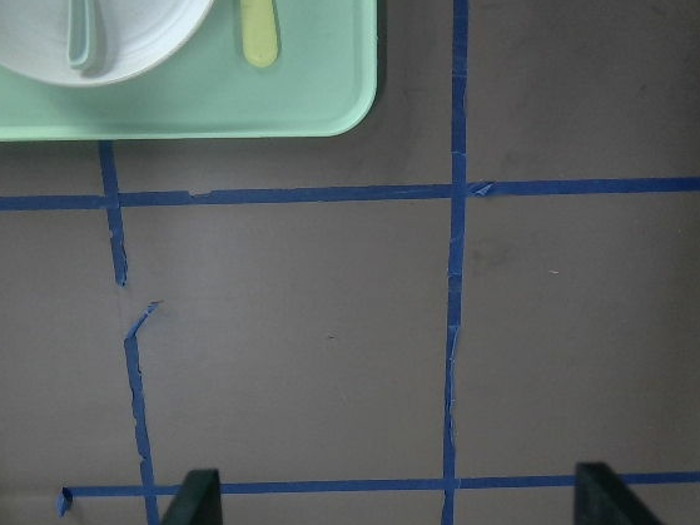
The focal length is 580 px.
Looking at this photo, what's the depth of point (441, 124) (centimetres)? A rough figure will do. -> 40 centimetres.
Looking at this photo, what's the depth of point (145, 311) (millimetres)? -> 433 millimetres.
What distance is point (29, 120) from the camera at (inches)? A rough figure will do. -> 16 inches.
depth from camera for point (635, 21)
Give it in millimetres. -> 382 millimetres.
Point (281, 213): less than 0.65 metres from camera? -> Yes.
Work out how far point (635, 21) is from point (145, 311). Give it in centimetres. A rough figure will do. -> 39 centimetres.
